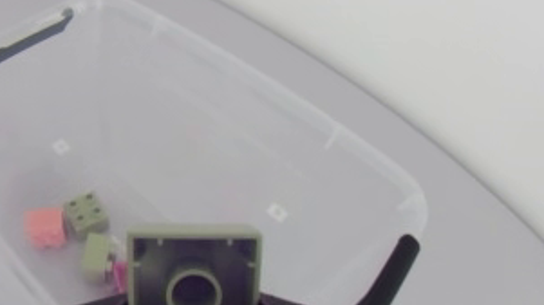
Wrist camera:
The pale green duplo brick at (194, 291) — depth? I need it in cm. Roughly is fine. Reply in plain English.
The pale green duplo brick at (194, 291) sits about 9 cm away.
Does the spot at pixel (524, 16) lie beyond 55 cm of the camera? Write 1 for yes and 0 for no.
0
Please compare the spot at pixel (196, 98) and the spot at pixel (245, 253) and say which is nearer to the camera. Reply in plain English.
Pretty sure it's the spot at pixel (245, 253).
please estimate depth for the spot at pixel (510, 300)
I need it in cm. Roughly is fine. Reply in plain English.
The camera is 41 cm from the spot at pixel (510, 300).
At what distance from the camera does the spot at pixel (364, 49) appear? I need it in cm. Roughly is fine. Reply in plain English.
57 cm, roughly.
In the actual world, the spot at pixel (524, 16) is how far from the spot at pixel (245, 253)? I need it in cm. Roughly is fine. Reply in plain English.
Straight line: 48 cm.
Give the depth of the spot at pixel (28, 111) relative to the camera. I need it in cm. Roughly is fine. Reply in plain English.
It's about 28 cm away.
